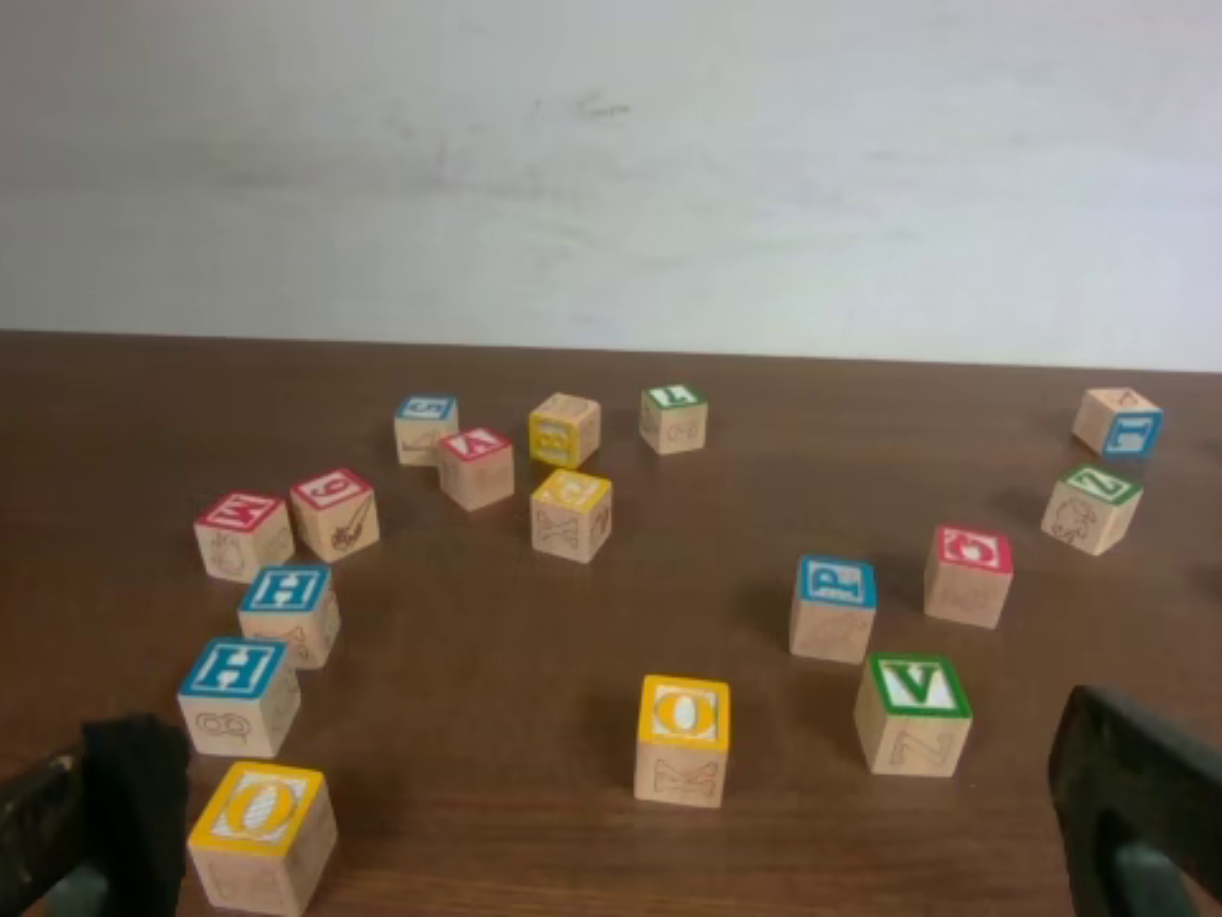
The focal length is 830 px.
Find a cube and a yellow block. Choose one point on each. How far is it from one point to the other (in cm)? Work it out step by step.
Cube: at (681, 767), depth: about 28.1 cm
Yellow block: at (263, 801), depth: about 25.3 cm
Offset in the image plane: about 13.1 cm
Depth offset = 28.1 - 25.3 = 2.8 cm
Straight-line distance = sqrt(offset in the image plane^2 + depth offset^2) = sqrt(13.1^2 + 2.8^2) = 13.4 cm
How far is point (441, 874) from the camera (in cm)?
26.7
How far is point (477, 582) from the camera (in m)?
0.40
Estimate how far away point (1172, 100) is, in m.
0.53
